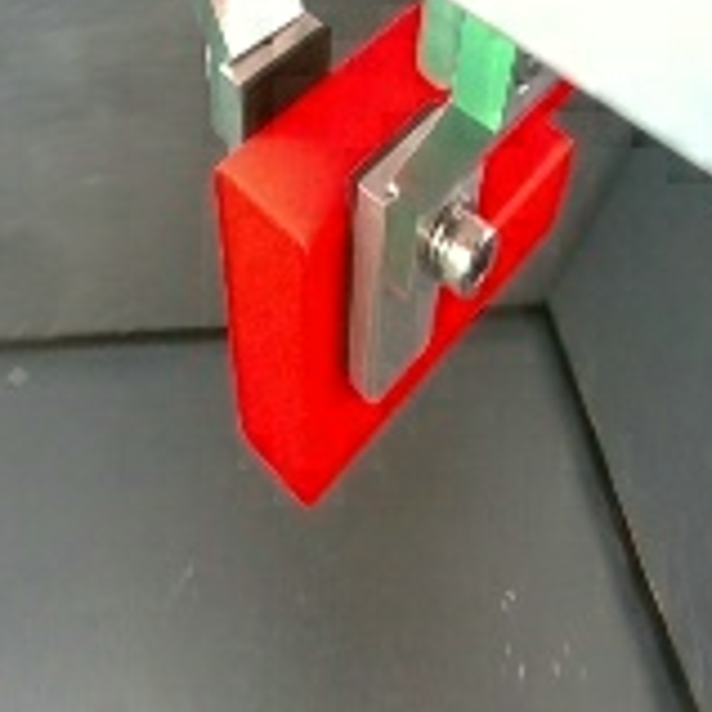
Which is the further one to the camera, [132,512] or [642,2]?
[132,512]

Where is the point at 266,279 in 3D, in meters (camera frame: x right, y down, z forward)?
(-0.017, -0.010, 0.129)

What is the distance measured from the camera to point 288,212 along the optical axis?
121mm

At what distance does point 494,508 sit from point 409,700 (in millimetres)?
75

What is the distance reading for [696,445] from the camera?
0.906 ft

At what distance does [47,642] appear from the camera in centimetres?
23.5

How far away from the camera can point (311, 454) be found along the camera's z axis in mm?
152

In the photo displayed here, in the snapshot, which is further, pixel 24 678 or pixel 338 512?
pixel 338 512

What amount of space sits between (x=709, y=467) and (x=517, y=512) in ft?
0.23

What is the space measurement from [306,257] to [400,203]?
0.02 meters

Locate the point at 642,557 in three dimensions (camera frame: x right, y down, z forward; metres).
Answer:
(0.109, 0.058, 0.273)

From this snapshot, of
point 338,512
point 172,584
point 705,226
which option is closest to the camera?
point 172,584

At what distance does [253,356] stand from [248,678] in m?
0.13

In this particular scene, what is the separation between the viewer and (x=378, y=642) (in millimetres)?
252

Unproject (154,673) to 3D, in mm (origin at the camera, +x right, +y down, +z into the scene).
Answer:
(-71, 84, 235)

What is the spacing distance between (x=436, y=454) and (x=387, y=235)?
190 millimetres

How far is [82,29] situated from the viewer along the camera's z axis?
11.35 inches

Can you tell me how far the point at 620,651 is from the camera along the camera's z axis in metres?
0.26

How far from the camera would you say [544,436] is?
312 mm

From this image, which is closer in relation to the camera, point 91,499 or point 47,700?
point 47,700

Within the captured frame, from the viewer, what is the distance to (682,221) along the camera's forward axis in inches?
12.28

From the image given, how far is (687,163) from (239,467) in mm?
217

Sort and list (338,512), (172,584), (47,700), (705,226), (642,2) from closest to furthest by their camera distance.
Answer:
(642,2) → (47,700) → (172,584) → (338,512) → (705,226)
